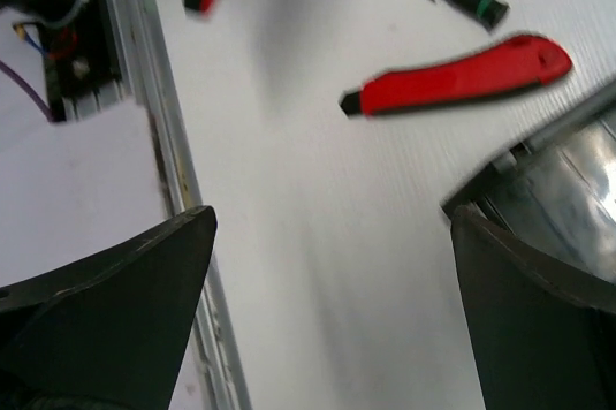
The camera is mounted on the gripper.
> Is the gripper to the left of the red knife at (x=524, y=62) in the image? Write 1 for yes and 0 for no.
1
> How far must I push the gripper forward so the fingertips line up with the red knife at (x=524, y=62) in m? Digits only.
0.15
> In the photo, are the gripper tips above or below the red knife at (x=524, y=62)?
below
